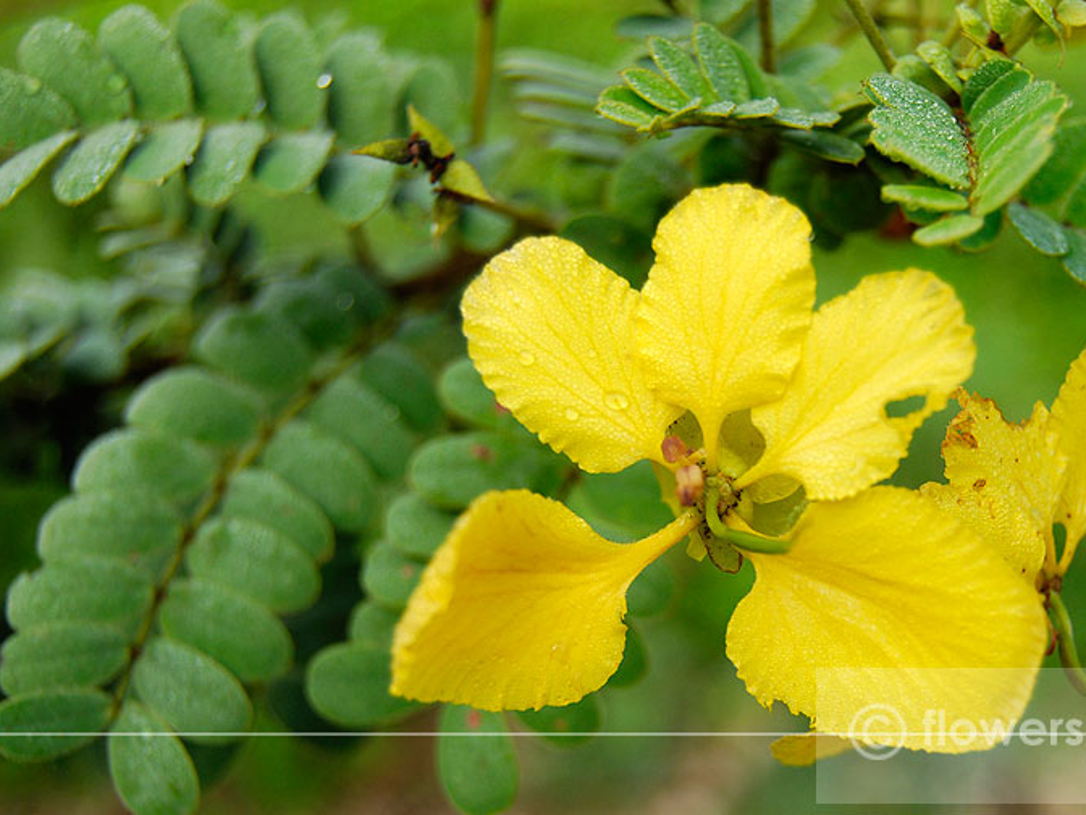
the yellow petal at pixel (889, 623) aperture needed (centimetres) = 2.3
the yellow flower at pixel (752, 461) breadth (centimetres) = 4.3
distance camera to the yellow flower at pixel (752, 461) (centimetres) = 14.2
